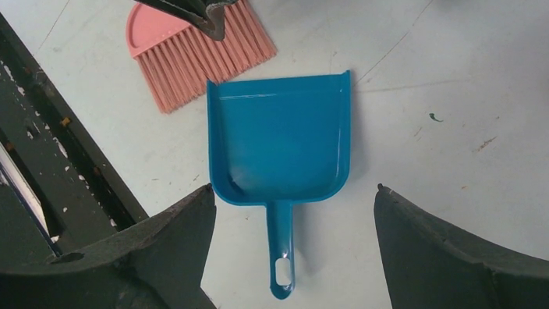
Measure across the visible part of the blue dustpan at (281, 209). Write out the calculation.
Real size ≈ 18.4 cm
Endpoints: (278, 79), (284, 297)
Apparent size = √((284 - 278)² + (297 - 79)²) = 218 px
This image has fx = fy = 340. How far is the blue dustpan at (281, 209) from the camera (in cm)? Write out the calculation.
Distance = focal length · real size / apparent size = 340 · 18.4 / 218 = 28.7 cm
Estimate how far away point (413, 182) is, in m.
0.284
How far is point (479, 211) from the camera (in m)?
0.276
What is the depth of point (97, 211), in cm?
31.0
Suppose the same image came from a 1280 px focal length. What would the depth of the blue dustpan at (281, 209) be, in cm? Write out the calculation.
Distance = focal length · real size / apparent size = 1280 · 18.4 / 218 = 108.0 cm
